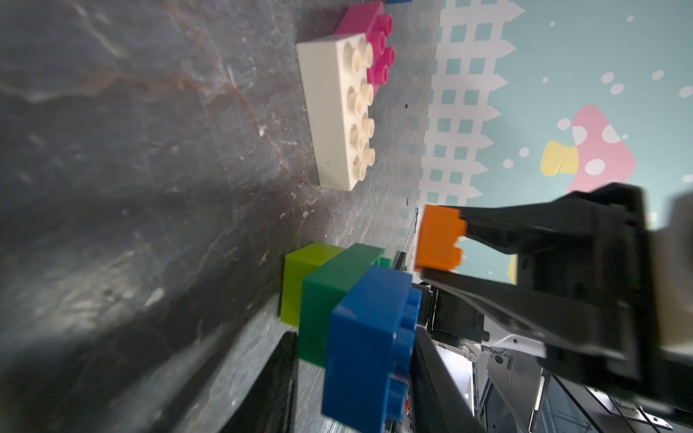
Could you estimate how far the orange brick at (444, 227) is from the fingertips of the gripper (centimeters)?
8.9cm
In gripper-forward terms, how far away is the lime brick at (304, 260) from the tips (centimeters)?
2.8cm
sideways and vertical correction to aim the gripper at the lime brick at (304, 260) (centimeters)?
Left 2.1cm; up 1.8cm
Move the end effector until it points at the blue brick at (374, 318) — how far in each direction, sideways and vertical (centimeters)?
Right 0.8cm; up 2.0cm
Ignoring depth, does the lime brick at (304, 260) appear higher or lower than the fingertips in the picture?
Higher
